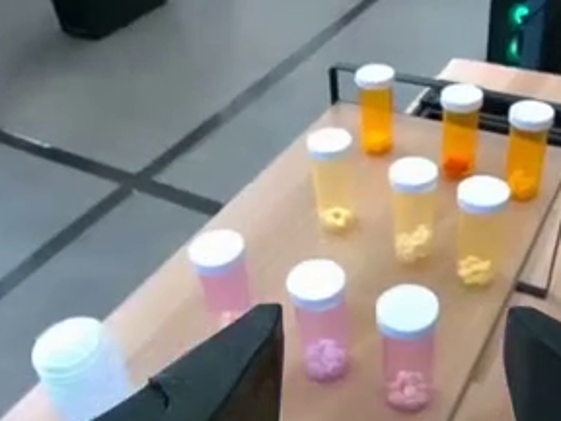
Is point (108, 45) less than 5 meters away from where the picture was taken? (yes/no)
yes
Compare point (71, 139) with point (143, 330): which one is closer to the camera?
point (143, 330)
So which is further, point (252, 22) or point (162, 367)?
point (252, 22)
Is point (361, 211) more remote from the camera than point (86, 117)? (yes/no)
no
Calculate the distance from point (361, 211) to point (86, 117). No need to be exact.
~2.5 meters
